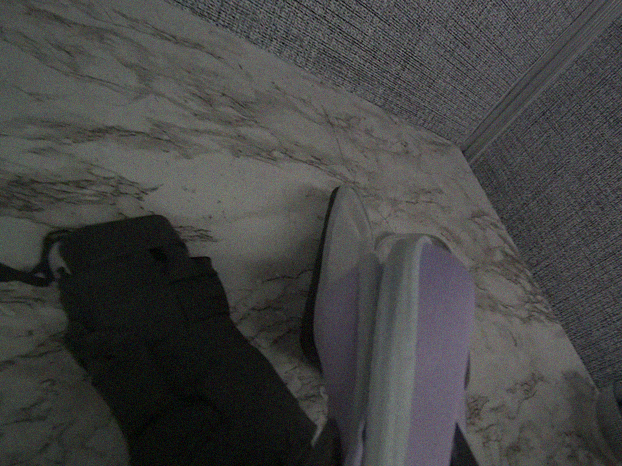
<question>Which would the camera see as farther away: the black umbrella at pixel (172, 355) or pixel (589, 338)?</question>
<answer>Comparing the black umbrella at pixel (172, 355) with pixel (589, 338), the object at greater depth is pixel (589, 338).</answer>
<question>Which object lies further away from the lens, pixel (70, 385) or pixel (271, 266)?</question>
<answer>Depth comparison of pixel (70, 385) and pixel (271, 266): the farther is pixel (271, 266).</answer>
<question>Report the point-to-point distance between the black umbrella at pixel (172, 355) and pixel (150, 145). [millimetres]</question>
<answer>The estimated distance from pixel (150, 145) to the black umbrella at pixel (172, 355) is 188 mm.</answer>
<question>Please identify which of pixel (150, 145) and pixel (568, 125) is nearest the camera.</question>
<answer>In the comparison between pixel (150, 145) and pixel (568, 125), the closer to the camera is pixel (150, 145).</answer>
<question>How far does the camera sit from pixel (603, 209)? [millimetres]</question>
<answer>The estimated depth of pixel (603, 209) from the camera is 517 mm.</answer>
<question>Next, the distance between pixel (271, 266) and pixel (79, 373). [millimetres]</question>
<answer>Between pixel (271, 266) and pixel (79, 373), the distance is 133 mm.</answer>
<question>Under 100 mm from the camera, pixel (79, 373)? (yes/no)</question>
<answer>No.</answer>
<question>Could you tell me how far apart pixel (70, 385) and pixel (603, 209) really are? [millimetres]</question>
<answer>Measured in 3D, the distance from pixel (70, 385) to pixel (603, 209) is 745 mm.</answer>
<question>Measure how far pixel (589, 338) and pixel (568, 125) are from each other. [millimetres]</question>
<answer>The real-world distance between pixel (589, 338) and pixel (568, 125) is approximately 401 mm.</answer>
